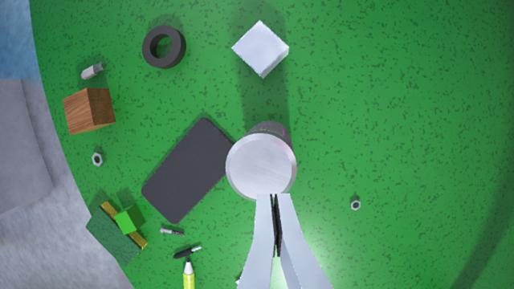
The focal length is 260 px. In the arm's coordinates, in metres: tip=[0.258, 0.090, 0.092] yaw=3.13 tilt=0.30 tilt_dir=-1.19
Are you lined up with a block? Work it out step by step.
Block: at (261, 49)
Going straight down, the gripper lands at: (276, 171)
Gap right in the image ≈ -0.018 m
Gap up in the image ≈ 0.105 m
Image right, in the arm's axes = (cos(yaw), sin(yaw)) = (cos(3.13), sin(3.13)) = (-1.000, 0.012)
Image up, in the arm's axes = (-sin(yaw), cos(yaw)) = (-0.012, -1.000)
Move = gap right · image right + gap up · image up = -0.018 · (-1.000, 0.012) + 0.105 · (-0.012, -1.000) = (0.017, -0.105) m
Target = tip + move = (0.258, 0.090) + (0.017, -0.105) = (0.275, -0.015) m
Distance to move = √(0.017² + (-0.105)²) = 0.106 m
Lined up (within 0.02 m)? 0.106 ≥ 0.02, so no
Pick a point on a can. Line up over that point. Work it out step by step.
Can: at (262, 161)
Going straight down, the gripper lands at: (276, 171)
Gap right in the image ≈ -0.010 m
Gap up in the image ≈ 0.007 m
Image right, in the arm's axes = (cos(yaw), sin(yaw)) = (cos(3.13), sin(3.13)) = (-1.000, 0.012)
Image up, in the arm's axes = (-sin(yaw), cos(yaw)) = (-0.012, -1.000)
Move = gap right · image right + gap up · image up = -0.010 · (-1.000, 0.012) + 0.007 · (-0.012, -1.000) = (0.010, -0.007) m
Target = tip + move = (0.258, 0.090) + (0.010, -0.007) = (0.268, 0.083) m
Distance to move = √(0.010² + (-0.007)²) = 0.012 m
Lined up before moving (within 0.02 m)? 0.012 < 0.02, so yes
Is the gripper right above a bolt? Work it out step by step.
Bolt: at (171, 231)
Going straight down, the gripper lands at: (276, 171)
Gap right in the image ≈ -0.149 m
Gap up in the image ≈ -0.131 m
Image right, in the arm's axes = (cos(yaw), sin(yaw)) = (cos(3.13), sin(3.13)) = (-1.000, 0.012)
Image up, in the arm's axes = (-sin(yaw), cos(yaw)) = (-0.012, -1.000)
Move = gap right · image right + gap up · image up = -0.149 · (-1.000, 0.012) + (-0.131) · (-0.012, -1.000) = (0.151, 0.129) m
Target = tip + move = (0.258, 0.090) + (0.151, 0.129) = (0.409, 0.219) m
Distance to move = √(0.151² + 0.129²) = 0.199 m
Lined up (within 0.02 m)? 0.199 ≥ 0.02, so no
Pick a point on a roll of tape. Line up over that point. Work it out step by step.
Roll of tape: at (153, 42)
Going straight down, the gripper lands at: (276, 171)
Gap right in the image ≈ -0.160 m
Gap up in the image ≈ 0.129 m
Image right, in the arm's axes = (cos(yaw), sin(yaw)) = (cos(3.13), sin(3.13)) = (-1.000, 0.012)
Image up, in the arm's axes = (-sin(yaw), cos(yaw)) = (-0.012, -1.000)
Move = gap right · image right + gap up · image up = -0.160 · (-1.000, 0.012) + 0.129 · (-0.012, -1.000) = (0.158, -0.131) m
Target = tip + move = (0.258, 0.090) + (0.158, -0.131) = (0.416, -0.041) m
Distance to move = √(0.158² + (-0.131)²) = 0.205 m
Lined up before moving (within 0.02 m)? 0.205 ≥ 0.02, so no
